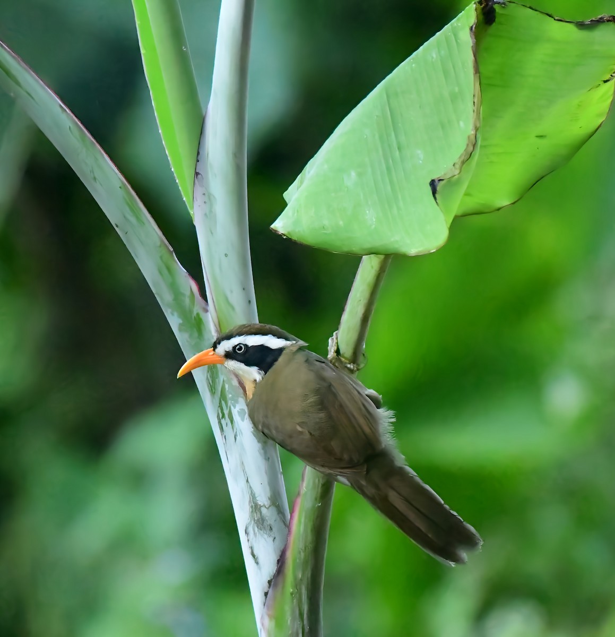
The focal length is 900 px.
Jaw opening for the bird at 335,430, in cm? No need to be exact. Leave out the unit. 6
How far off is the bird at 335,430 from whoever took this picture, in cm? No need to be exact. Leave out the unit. 52
